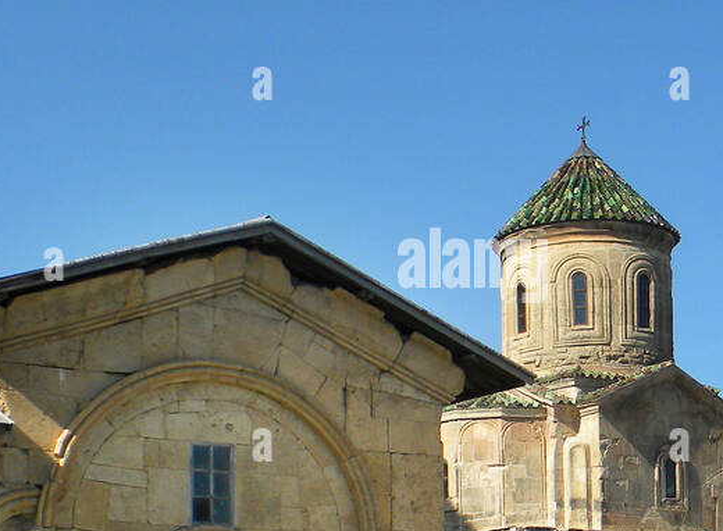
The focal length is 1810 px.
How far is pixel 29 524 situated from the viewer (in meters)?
18.4

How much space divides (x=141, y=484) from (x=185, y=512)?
1.97ft

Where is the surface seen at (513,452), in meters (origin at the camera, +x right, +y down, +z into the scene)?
(2.98, 3.67, 35.31)

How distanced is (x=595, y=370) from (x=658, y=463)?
2.52 meters

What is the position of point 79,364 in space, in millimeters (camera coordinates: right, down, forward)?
(-2913, 1035, 18971)

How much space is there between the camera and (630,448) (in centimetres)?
3508

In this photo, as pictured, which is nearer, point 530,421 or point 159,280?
point 159,280

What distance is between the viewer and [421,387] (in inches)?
836

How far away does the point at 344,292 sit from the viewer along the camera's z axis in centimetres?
2068

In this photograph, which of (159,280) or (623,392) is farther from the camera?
(623,392)

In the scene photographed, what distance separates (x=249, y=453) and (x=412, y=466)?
2097 millimetres

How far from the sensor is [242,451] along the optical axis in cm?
1988

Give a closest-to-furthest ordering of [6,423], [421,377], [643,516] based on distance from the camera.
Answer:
[6,423]
[421,377]
[643,516]

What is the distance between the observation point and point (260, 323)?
20237 mm

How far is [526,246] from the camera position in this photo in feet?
126

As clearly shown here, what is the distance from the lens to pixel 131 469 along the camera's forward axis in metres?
19.1

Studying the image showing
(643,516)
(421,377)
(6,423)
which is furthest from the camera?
(643,516)

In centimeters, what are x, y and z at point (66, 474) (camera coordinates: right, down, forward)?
(-301, 214, 1862)

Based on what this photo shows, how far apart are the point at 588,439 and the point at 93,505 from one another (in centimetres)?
1765

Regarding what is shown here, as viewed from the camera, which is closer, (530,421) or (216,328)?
(216,328)

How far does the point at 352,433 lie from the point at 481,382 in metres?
2.11

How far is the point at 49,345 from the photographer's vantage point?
61.9 ft

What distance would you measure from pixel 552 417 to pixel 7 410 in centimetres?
1835
